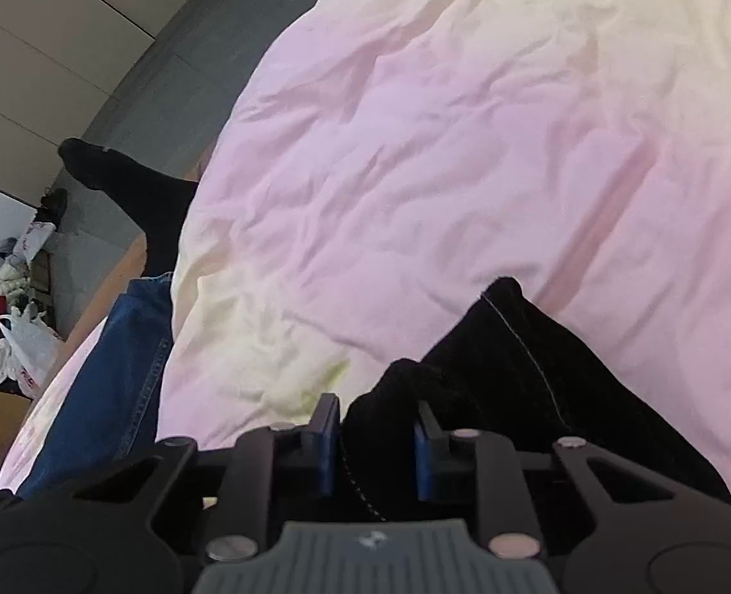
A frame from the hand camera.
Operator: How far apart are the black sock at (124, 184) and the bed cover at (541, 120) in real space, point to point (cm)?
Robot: 43.1
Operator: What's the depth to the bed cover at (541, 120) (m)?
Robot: 0.321
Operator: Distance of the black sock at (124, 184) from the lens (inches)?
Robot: 19.0
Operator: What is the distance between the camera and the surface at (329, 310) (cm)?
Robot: 37.5
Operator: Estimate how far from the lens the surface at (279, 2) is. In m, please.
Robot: 1.827
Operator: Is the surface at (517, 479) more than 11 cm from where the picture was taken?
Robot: No
